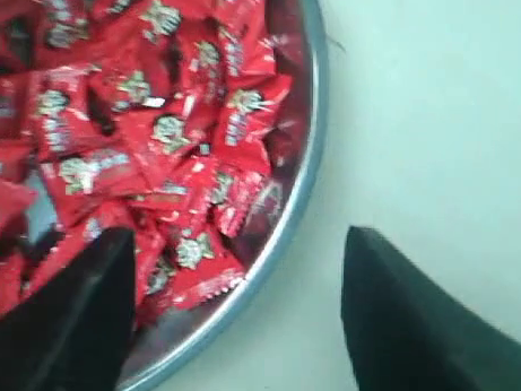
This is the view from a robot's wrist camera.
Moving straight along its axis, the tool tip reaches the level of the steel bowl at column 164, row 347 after 62 mm.
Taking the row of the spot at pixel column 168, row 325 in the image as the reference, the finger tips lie above it.
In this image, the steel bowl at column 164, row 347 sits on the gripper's left.
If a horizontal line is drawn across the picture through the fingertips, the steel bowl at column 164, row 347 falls below it.
